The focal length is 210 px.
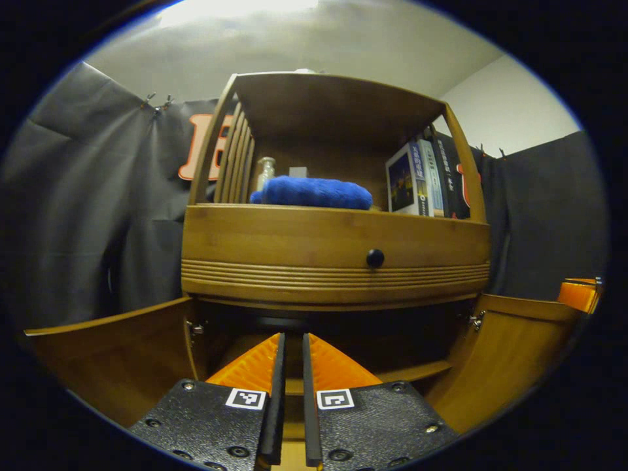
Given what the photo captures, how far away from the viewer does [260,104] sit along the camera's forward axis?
456mm

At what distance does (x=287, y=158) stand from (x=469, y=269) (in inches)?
24.72

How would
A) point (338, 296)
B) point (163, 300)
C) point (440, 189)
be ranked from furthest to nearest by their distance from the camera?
point (163, 300)
point (440, 189)
point (338, 296)

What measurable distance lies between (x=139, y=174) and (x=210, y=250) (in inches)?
21.23

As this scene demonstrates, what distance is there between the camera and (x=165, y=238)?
1.692 feet

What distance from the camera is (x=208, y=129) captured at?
11.65 inches

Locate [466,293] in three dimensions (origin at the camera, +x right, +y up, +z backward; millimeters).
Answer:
(272, -113, -286)

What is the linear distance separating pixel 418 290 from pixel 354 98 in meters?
0.512

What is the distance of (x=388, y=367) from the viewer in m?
0.363

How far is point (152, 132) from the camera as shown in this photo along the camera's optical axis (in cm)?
51.6

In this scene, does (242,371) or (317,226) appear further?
(317,226)

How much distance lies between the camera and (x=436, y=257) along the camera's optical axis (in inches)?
11.12

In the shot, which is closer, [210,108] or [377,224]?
[377,224]

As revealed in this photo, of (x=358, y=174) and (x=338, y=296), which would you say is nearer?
(x=338, y=296)

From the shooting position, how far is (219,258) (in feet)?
0.830

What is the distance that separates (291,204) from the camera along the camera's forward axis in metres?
0.295

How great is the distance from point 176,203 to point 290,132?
44.7cm

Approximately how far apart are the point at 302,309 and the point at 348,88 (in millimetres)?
542

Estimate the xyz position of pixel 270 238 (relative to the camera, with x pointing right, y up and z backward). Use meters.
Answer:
(-0.056, -0.004, -0.266)

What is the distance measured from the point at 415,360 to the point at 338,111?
0.760m

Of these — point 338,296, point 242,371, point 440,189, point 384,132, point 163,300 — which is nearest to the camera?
point 242,371

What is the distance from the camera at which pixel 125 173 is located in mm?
418

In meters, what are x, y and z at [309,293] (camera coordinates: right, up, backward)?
(-0.006, -0.085, -0.261)
